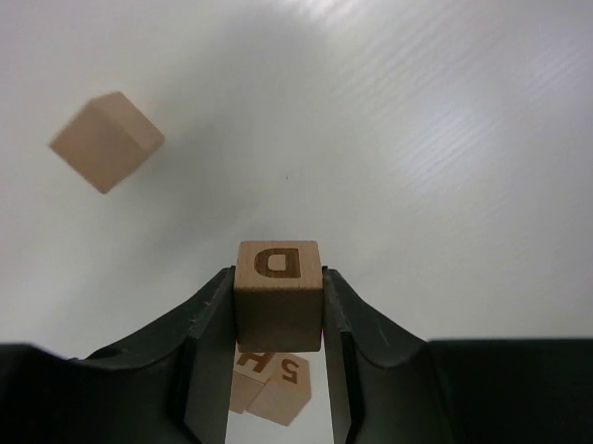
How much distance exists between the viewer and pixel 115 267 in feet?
0.731

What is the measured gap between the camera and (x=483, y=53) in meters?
0.182

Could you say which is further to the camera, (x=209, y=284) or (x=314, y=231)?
(x=314, y=231)

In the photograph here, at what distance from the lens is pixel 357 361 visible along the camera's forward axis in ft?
0.209

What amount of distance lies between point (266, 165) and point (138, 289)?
107 millimetres

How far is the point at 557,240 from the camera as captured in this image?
8.85 inches

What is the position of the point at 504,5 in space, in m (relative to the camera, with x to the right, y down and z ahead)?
(0.093, -0.097, 0.174)

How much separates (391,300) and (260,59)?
0.507ft

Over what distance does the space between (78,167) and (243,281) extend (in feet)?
0.315

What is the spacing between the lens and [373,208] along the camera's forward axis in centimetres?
21.3

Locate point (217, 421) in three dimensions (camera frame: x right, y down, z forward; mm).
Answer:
(-20, 51, 100)

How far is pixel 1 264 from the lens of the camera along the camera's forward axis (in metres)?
0.219

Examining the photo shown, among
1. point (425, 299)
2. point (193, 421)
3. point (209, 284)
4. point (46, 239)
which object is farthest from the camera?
point (425, 299)

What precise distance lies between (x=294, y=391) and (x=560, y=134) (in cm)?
20.1

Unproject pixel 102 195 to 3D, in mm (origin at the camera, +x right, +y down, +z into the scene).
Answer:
(-101, -14, 205)

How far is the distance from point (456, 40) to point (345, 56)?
0.051 m

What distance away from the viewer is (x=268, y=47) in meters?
0.178

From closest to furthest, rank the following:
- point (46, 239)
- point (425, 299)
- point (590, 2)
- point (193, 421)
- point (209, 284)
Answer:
1. point (193, 421)
2. point (209, 284)
3. point (590, 2)
4. point (46, 239)
5. point (425, 299)

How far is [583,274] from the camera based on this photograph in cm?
23.5

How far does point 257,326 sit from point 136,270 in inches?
4.80

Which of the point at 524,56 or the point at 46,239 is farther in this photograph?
the point at 46,239

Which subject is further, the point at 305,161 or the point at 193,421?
the point at 305,161

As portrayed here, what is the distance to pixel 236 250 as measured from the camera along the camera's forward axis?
221 mm
